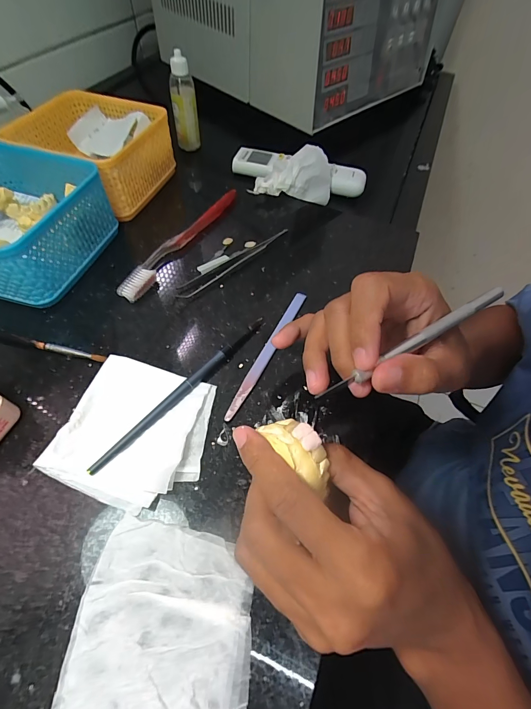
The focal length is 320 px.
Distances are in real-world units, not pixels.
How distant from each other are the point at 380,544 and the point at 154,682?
13.2 cm

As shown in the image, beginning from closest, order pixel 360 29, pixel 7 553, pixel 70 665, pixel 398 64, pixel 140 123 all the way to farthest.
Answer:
pixel 70 665 → pixel 7 553 → pixel 140 123 → pixel 360 29 → pixel 398 64

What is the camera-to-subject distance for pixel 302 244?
0.344 m

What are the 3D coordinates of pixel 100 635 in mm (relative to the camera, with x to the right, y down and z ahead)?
(-86, 146, 167)

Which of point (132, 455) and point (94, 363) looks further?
point (94, 363)

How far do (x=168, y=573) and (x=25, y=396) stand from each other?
0.163 metres

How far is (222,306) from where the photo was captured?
0.954 ft

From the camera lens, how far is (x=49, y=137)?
36.7 centimetres

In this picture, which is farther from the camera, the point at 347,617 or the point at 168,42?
the point at 168,42

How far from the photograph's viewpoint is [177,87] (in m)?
0.414

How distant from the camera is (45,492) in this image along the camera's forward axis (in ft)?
0.665

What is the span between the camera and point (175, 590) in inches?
7.04

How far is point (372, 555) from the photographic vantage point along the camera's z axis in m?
0.133

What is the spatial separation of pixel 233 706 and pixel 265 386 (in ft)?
0.571

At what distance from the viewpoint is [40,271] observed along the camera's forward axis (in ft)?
0.854

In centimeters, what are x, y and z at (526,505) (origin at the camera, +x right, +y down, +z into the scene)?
(20.6, 11.9, 25.5)

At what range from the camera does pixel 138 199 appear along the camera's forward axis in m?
0.351

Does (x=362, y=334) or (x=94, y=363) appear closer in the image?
(x=362, y=334)

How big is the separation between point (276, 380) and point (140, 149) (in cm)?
28.1

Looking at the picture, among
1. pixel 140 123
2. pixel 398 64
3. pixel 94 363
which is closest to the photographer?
pixel 94 363

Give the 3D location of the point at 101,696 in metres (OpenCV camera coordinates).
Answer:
(-0.079, 0.164, 0.155)

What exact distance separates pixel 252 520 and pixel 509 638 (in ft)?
0.861

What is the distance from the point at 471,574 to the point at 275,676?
0.714 feet
